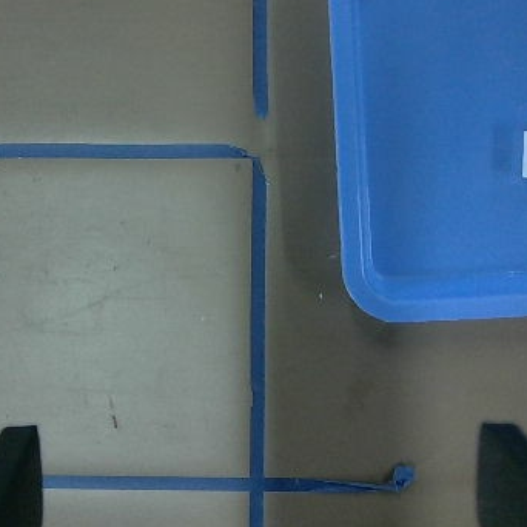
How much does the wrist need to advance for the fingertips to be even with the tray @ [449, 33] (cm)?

34.8 cm

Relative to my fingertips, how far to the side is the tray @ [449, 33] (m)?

0.151 m right

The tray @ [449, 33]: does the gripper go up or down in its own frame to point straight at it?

up

